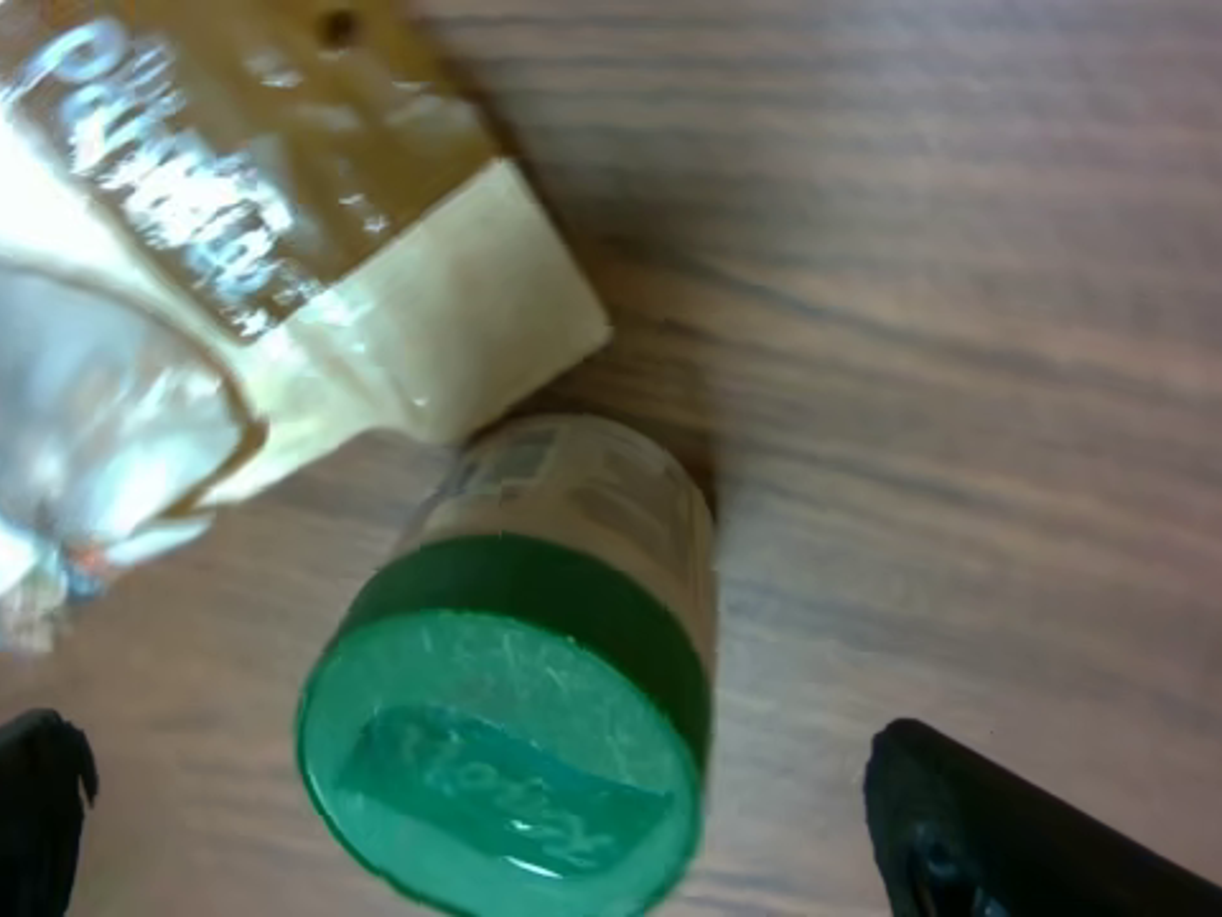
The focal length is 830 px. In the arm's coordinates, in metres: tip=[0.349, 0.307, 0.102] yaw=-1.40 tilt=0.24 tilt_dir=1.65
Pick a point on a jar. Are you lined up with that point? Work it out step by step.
Jar: pixel (515, 689)
Spot straight below the gripper: (531, 647)
Offset right in the image ≈ -0.002 m
Offset up in the image ≈ -0.008 m
Image right, in the arm's axes = (cos(yaw), sin(yaw)) = (cos(-1.40), sin(-1.40)) = (0.170, -0.985)
Image up, in the arm's axes = (-sin(yaw), cos(yaw)) = (0.985, 0.170)
Move = offset right × image right + offset up × image up = -0.002 × (0.170, -0.985) + (-0.008) × (0.985, 0.170) = (-0.008, 0.001) m
Target = tip + move = (0.349, 0.307) + (-0.008, 0.001) = (0.341, 0.308) m
Distance to move = √((-0.008)² + 0.001²) = 0.008 m
Lined up (within 0.02 m)? 0.008 < 0.02, so yes
